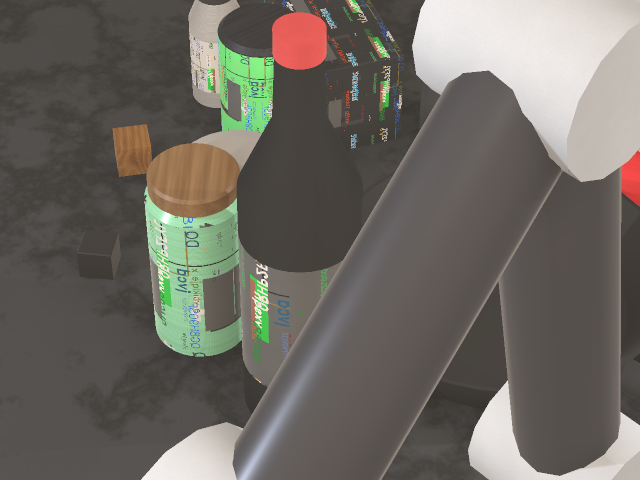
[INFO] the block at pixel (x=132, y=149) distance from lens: 1240 mm.
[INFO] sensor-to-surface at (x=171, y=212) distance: 1027 mm.
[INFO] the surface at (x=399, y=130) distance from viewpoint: 1286 mm.
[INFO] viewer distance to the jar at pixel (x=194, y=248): 1041 mm.
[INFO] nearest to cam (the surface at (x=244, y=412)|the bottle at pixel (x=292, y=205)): The bottle at pixel (x=292, y=205).
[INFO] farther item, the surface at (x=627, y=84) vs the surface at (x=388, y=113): The surface at (x=388, y=113).
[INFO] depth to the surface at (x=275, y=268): 968 mm.
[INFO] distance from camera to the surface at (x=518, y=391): 791 mm.
